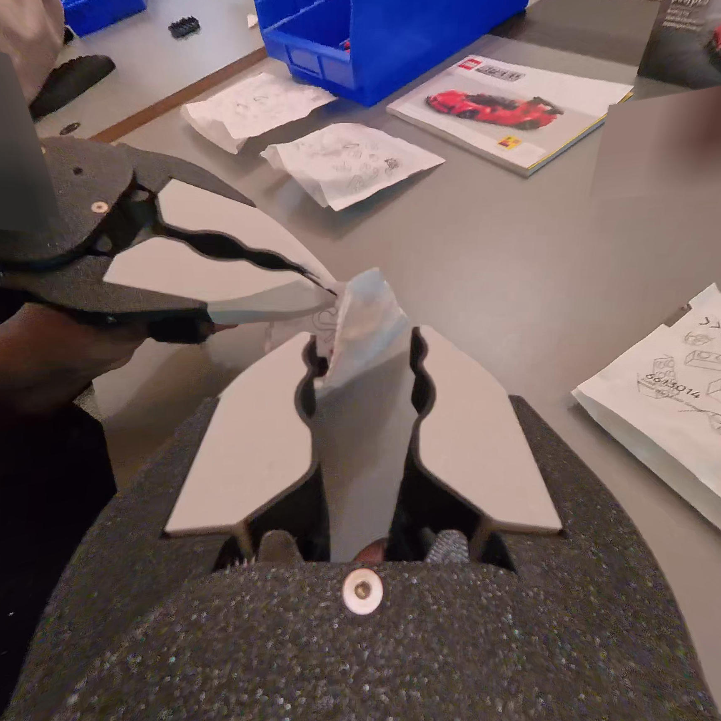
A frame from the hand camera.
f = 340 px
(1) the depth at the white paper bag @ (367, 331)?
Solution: 15.6 cm
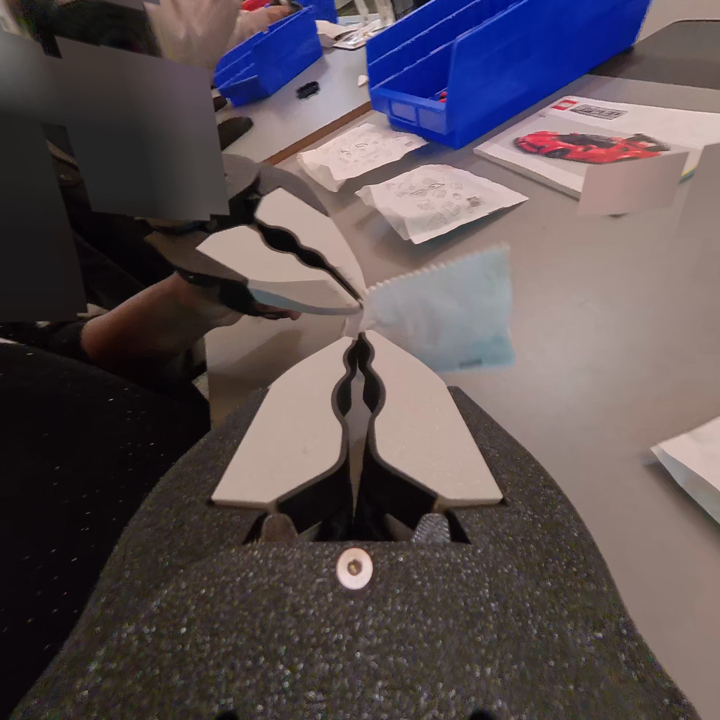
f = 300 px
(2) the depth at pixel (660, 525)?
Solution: 14.0 cm
